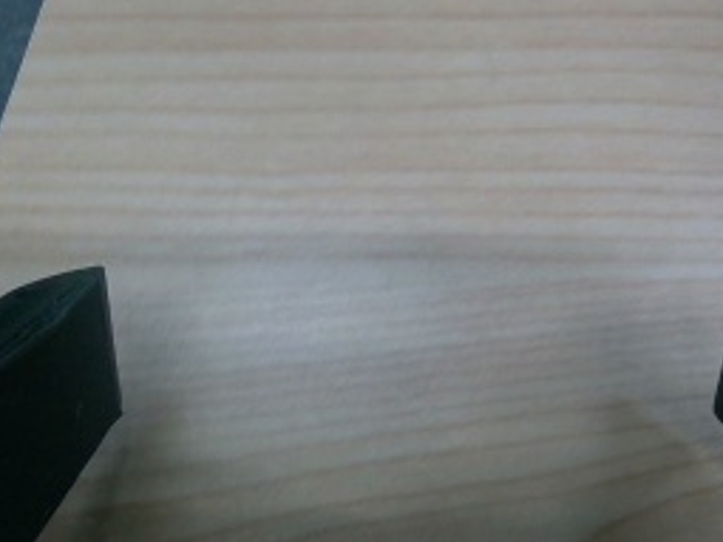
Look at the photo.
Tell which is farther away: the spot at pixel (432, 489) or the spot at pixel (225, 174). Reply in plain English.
The spot at pixel (225, 174) is deeper.
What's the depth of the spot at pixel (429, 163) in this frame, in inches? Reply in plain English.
Its depth is about 5.3 in.
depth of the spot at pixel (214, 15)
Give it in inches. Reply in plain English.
Estimated at 6.0 in.
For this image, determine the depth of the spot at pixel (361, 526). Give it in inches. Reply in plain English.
3.9 in, roughly.
